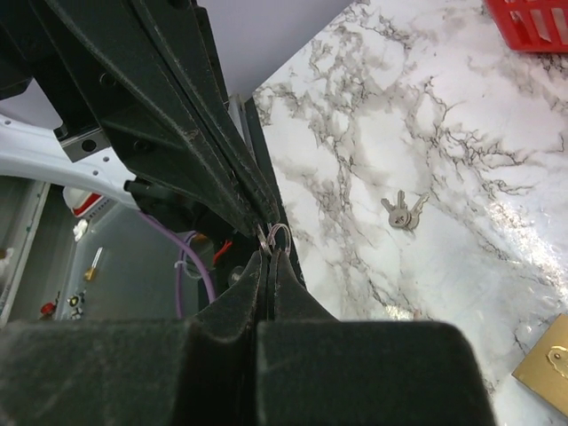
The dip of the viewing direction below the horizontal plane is 42°.
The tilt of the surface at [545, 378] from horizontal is 6°.
